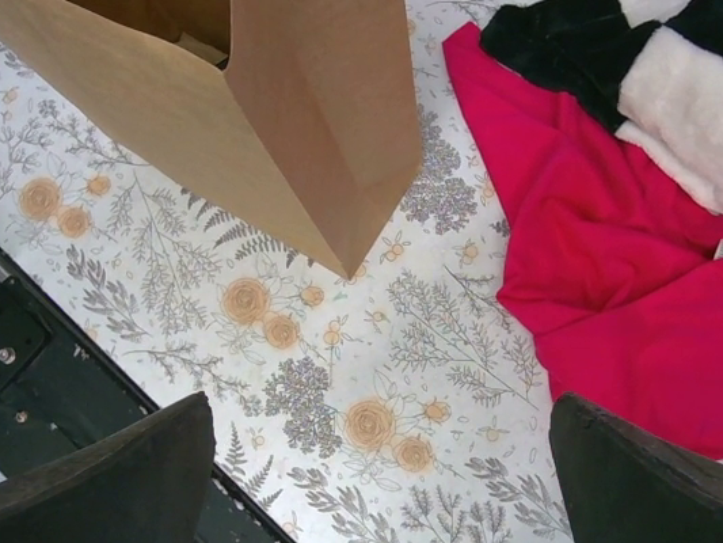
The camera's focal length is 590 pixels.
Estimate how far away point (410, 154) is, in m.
0.432
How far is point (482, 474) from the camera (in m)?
0.463
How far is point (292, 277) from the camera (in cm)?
49.6
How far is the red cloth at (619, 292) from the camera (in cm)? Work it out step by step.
Physical size ≈ 19.0 cm
Edge pixels: (559, 396), (680, 190)
Size in the image = √((680 - 559)² + (396 - 190)²) = 239 px
Distance = focal length · physical size / size in the image = 590 · 19.0 / 239 = 46.9 cm
